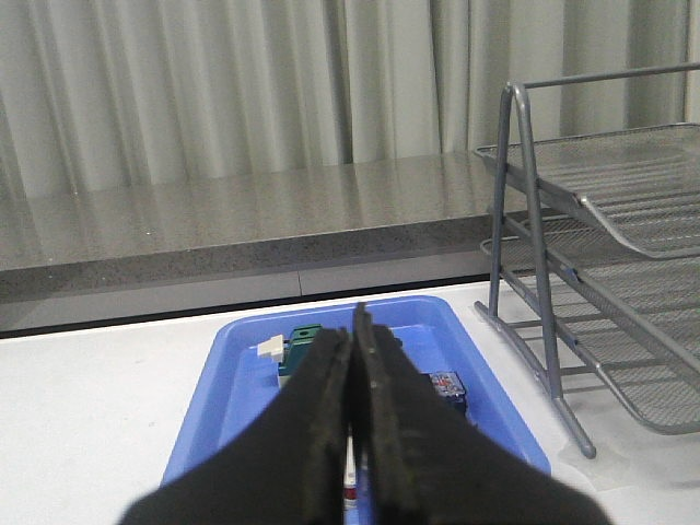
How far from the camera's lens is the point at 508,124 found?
0.50 meters

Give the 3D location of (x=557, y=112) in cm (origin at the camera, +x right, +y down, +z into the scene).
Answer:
(50.6, -30.9, 132.3)

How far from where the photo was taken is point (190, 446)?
421 millimetres

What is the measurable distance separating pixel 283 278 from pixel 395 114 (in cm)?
69.6

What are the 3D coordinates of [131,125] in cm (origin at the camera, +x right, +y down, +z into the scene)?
(-52.8, -27.2, 130.1)

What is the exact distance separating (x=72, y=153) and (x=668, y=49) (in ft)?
4.76

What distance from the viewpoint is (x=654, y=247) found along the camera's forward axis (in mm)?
346

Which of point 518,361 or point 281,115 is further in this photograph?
point 281,115

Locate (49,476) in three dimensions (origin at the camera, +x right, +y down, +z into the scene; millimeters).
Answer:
(-252, 199, 452)

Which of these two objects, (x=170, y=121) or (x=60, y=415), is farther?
(x=170, y=121)

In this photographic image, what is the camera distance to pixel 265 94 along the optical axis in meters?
1.28

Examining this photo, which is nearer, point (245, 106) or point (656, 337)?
point (656, 337)

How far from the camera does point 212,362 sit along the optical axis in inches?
21.75

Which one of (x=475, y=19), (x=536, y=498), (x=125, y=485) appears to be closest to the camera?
(x=536, y=498)

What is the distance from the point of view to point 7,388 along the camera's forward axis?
0.60 meters

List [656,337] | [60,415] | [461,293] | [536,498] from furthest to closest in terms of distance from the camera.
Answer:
[461,293], [60,415], [656,337], [536,498]

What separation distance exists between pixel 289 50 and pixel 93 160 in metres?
0.54

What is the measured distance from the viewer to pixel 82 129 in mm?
1265

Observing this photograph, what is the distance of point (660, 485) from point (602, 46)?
3.942 feet

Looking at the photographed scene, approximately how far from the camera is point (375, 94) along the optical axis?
1321 mm

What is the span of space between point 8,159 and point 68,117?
0.591 ft

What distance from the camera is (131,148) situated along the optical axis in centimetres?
132.4
